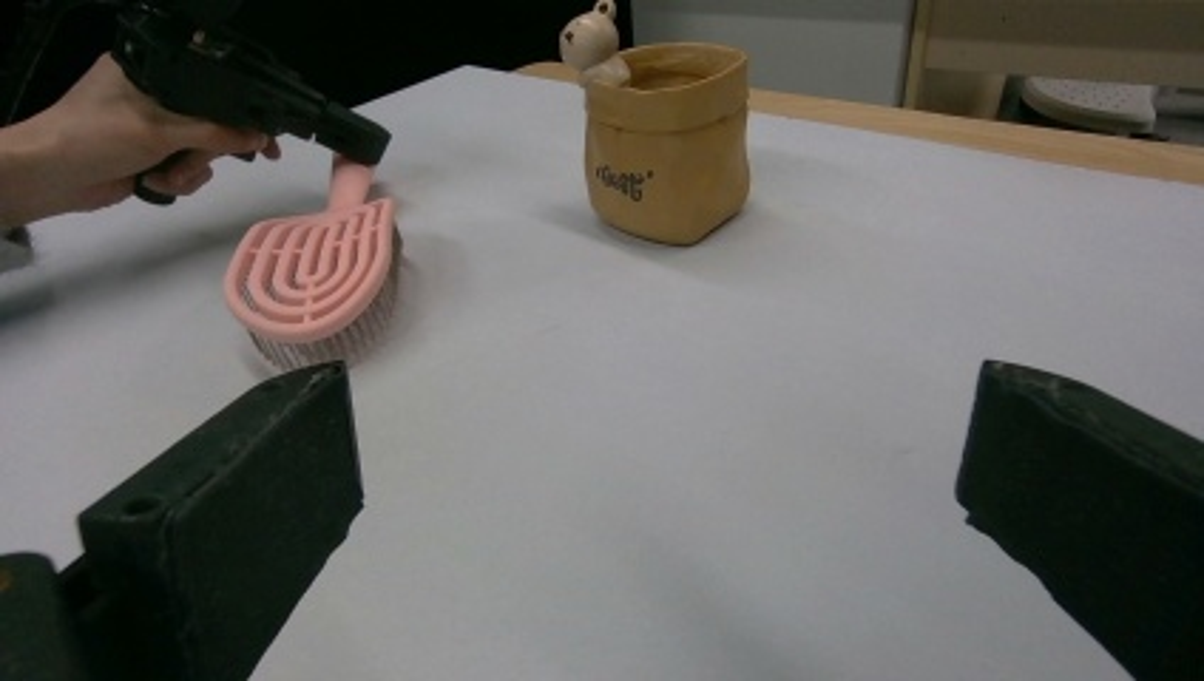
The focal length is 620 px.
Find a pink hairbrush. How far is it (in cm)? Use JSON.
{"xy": [310, 273], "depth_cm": 27.6}
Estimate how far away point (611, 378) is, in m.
0.24
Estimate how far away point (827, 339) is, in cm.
23.7
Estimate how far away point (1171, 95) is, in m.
1.50
